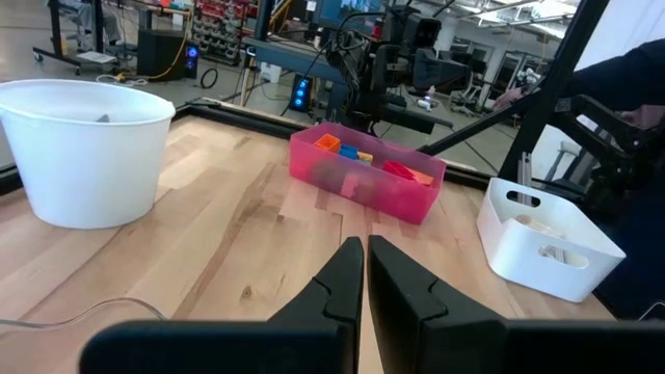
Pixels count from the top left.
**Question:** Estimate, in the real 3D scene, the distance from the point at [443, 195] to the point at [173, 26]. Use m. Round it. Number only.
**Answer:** 4.87

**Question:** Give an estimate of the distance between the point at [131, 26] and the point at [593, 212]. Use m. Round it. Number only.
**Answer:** 5.10

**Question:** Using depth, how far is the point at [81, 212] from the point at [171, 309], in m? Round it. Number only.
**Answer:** 0.14

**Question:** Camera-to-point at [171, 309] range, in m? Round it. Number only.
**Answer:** 0.27

